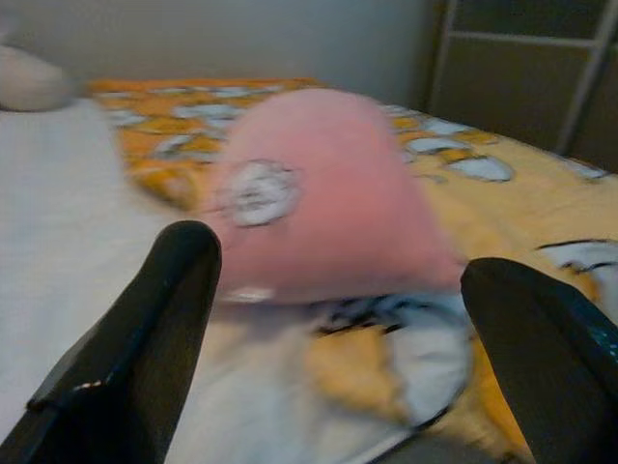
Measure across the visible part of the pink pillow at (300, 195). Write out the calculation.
Real span ~ 20.6 cm
Opposite edges: (203, 203), (419, 187)
Span in pixels = sqrt((419 - 203)**2 + (203 - 187)**2) = 217 px
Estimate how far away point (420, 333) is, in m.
0.366
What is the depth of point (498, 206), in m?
0.612
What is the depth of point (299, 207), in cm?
34.4
